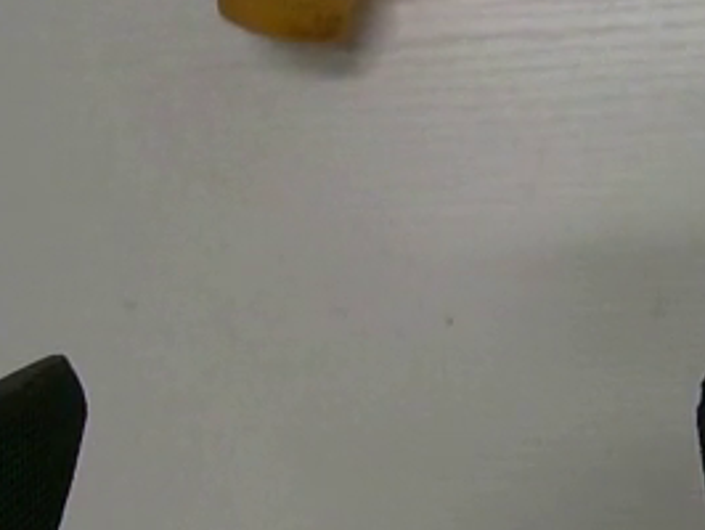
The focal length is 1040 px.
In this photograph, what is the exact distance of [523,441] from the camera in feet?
1.057

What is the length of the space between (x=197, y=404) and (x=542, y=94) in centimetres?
15.7

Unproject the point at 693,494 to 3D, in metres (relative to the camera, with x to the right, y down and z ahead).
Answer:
(0.103, 0.069, 0.305)

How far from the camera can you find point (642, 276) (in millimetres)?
305

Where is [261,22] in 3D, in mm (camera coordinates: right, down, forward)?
(-26, -70, 303)

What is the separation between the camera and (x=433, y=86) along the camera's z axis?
0.324 meters

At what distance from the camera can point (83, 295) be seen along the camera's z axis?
0.376 m

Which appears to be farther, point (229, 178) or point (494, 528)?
point (229, 178)

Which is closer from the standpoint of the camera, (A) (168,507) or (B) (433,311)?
(B) (433,311)

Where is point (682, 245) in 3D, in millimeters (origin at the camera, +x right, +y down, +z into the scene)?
(98, -6, 301)

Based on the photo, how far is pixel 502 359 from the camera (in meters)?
0.323

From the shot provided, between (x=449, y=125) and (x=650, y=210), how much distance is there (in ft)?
0.221

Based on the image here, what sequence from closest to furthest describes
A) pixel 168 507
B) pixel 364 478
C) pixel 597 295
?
pixel 597 295, pixel 364 478, pixel 168 507

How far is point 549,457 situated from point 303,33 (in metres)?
0.149

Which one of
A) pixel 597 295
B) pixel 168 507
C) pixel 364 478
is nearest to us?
pixel 597 295

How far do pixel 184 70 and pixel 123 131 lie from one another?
0.031 metres

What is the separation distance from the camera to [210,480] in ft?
1.191

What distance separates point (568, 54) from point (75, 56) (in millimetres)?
172

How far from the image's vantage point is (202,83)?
1.158 feet

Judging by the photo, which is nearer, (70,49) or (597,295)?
(597,295)

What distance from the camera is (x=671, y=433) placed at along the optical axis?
30.6cm

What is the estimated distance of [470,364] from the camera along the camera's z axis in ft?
1.072

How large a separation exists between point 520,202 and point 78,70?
0.164m
